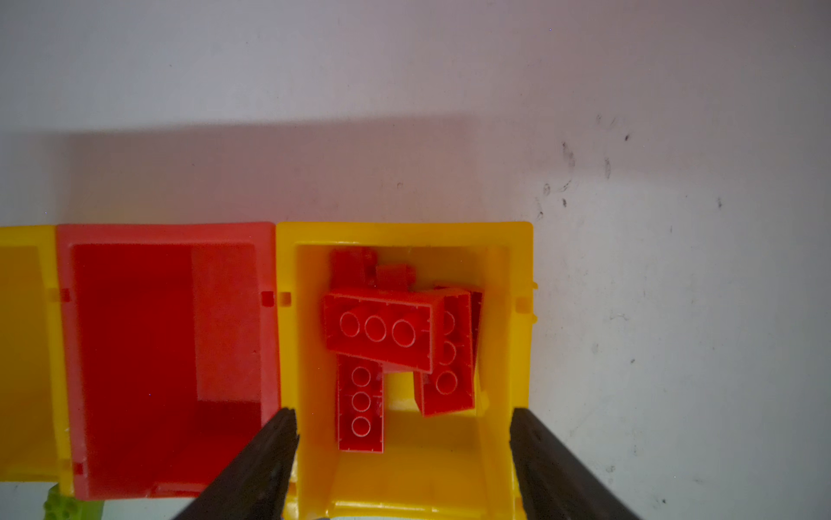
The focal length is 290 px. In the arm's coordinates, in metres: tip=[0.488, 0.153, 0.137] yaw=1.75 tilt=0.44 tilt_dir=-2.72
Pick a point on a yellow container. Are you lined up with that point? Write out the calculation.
Yellow container: at (405, 234)
Going straight down, the gripper lands at: (408, 364)
Offset right in the image: about 0.000 m
Offset up in the image: about 0.059 m
Image right, in the arm's axes = (cos(yaw), sin(yaw)) = (cos(1.75), sin(1.75)) = (-0.178, 0.984)
Image up, in the arm's axes = (-sin(yaw), cos(yaw)) = (-0.984, -0.178)
Move = offset right * image right + offset up * image up = 0.000 * (-0.178, 0.984) + 0.059 * (-0.984, -0.178) = (-0.058, -0.011) m
Target = tip + move = (0.488, 0.153) + (-0.058, -0.011) = (0.430, 0.142) m
Length of the move = sqrt((-0.058)^2 + (-0.011)^2) = 0.059 m
Lined up (within 0.02 m)? 0.059 >= 0.02, so no
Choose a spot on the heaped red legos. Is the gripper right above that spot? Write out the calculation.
Heaped red legos: at (382, 328)
Going straight down, the gripper lands at: (408, 364)
Offset right in the image: about -0.014 m
Offset up in the image: about 0.015 m
Image right, in the arm's axes = (cos(yaw), sin(yaw)) = (cos(1.75), sin(1.75)) = (-0.178, 0.984)
Image up, in the arm's axes = (-sin(yaw), cos(yaw)) = (-0.984, -0.178)
Move = offset right * image right + offset up * image up = -0.014 * (-0.178, 0.984) + 0.015 * (-0.984, -0.178) = (-0.012, -0.016) m
Target = tip + move = (0.488, 0.153) + (-0.012, -0.016) = (0.476, 0.137) m
Length of the move = sqrt((-0.012)^2 + (-0.016)^2) = 0.02000 m
Lined up (within 0.02 m)? 0.02000 >= 0.02, so no
